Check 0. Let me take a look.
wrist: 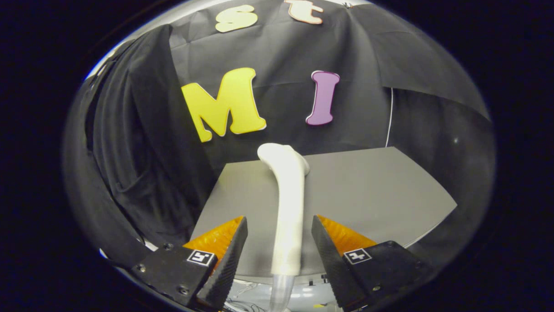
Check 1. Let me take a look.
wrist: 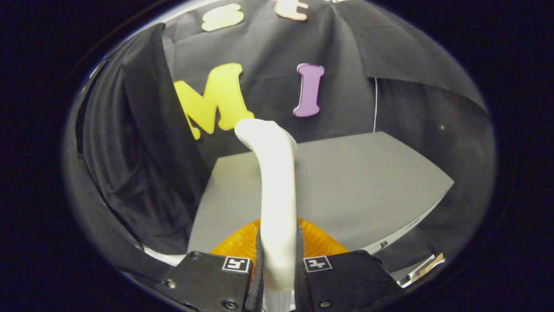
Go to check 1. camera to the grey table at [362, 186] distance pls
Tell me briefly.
Roughly 19.9 centimeters.
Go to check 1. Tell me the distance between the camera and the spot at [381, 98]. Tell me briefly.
55.9 centimeters, roughly.
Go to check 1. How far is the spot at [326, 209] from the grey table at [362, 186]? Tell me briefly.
It comes to 8.1 centimeters.
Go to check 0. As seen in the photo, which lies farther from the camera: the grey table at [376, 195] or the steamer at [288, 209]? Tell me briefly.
The grey table is farther.
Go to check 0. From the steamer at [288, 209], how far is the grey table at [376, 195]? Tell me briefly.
Around 15.9 centimeters, point to point.
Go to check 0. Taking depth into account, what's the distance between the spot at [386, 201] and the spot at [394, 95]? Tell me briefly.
They're about 66.9 centimeters apart.
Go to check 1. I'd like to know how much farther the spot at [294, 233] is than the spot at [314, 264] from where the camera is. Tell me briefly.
The gap is 4.5 centimeters.
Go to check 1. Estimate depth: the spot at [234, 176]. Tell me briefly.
26.9 centimeters or so.
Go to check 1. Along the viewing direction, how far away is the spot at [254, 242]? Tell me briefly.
Roughly 9.1 centimeters from the viewpoint.
